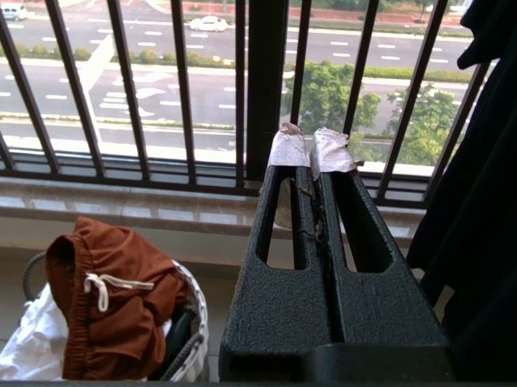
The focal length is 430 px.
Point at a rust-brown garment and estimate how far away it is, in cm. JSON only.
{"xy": [116, 340], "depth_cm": 76.9}
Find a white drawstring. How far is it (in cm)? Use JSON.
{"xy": [122, 284], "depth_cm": 80.8}
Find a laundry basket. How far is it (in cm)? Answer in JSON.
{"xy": [187, 370], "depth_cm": 80.2}
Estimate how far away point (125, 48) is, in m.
0.920
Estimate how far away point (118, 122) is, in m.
1.099
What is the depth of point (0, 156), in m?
1.143
